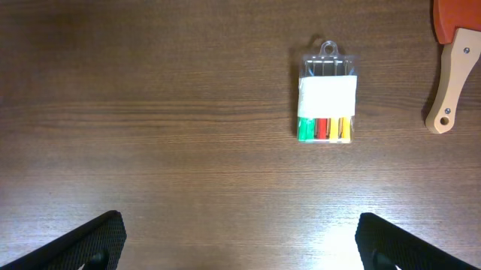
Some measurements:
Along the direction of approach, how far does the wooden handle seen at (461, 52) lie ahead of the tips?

~9.6 inches

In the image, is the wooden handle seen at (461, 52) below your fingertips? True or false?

false

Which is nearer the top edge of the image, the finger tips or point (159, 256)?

the finger tips

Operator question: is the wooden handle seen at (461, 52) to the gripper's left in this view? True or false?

false

